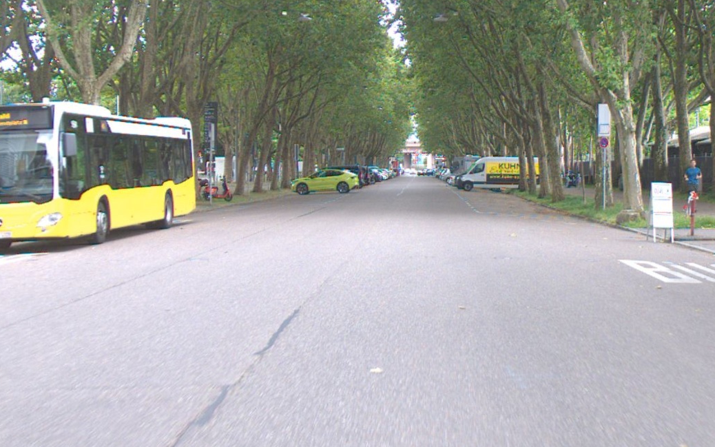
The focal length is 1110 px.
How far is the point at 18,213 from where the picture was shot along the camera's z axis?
2325cm

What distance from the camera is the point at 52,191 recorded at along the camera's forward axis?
76.6 ft

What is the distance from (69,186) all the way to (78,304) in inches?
390

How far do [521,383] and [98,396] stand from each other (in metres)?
2.94

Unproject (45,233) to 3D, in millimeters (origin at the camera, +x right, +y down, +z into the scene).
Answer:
(-6299, 175, 23283)

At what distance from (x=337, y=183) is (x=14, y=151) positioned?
52.8 m

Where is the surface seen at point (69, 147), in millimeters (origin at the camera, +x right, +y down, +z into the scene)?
(-5892, -1514, 23377)

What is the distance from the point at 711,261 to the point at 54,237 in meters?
13.1

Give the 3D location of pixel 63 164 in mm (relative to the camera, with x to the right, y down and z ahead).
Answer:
(-6027, -1170, 23478)

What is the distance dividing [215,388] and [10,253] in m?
17.0

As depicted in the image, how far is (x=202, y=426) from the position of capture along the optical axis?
672 cm

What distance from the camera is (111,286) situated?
619 inches

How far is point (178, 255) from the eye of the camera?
21.6m

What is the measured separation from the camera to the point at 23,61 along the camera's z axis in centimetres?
6256

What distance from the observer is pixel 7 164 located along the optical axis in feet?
82.1

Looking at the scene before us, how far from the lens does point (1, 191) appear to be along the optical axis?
23.2 metres

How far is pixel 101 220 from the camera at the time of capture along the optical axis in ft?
83.8
